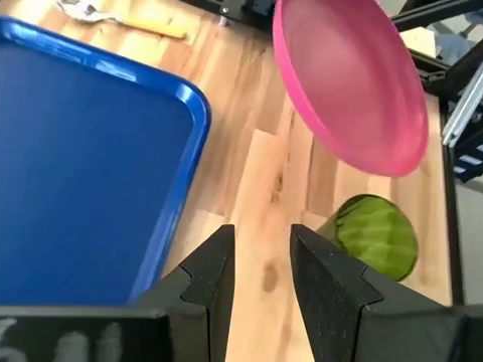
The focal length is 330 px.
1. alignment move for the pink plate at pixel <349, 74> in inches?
right: 5.0; up: 1.8
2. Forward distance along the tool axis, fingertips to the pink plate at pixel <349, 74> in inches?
12.6
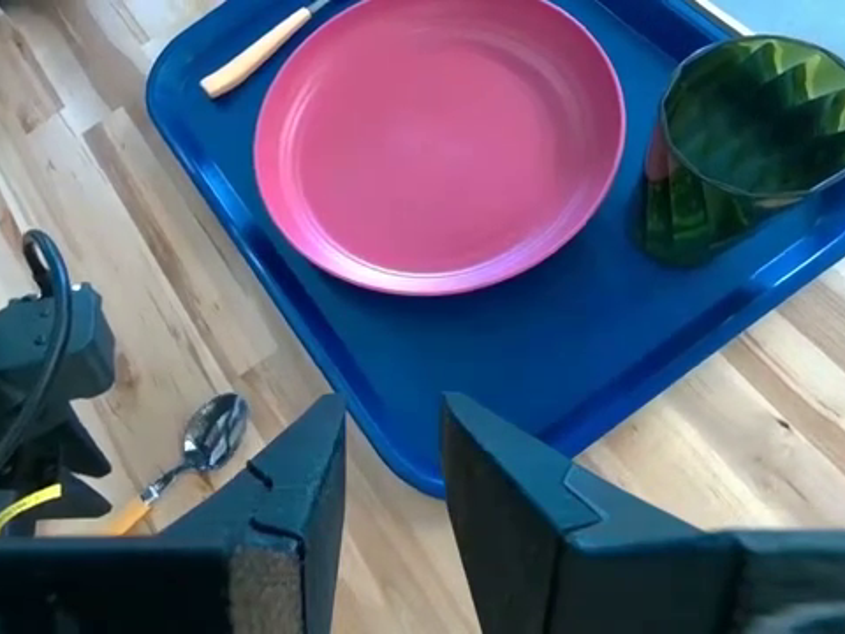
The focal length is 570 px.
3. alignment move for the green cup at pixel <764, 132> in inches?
right: 8.8; up: 1.7
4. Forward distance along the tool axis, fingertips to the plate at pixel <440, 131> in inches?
13.7
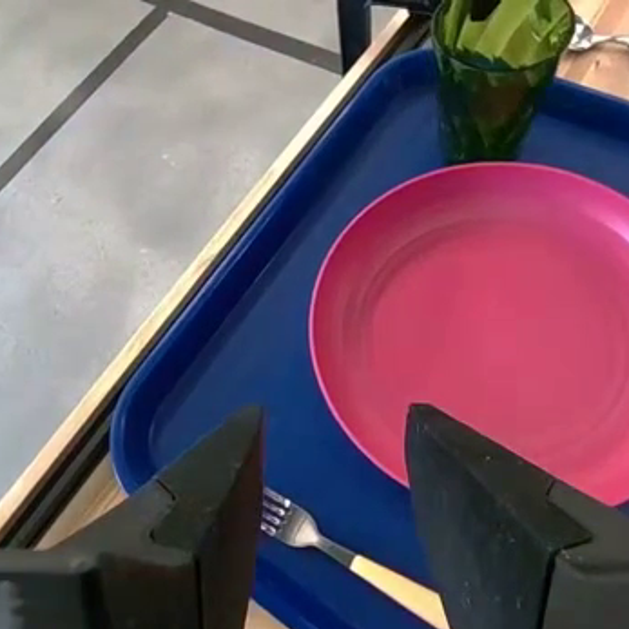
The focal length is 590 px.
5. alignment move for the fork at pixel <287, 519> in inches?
left: 0.5; down: 7.4
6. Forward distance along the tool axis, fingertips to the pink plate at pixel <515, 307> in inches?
11.6
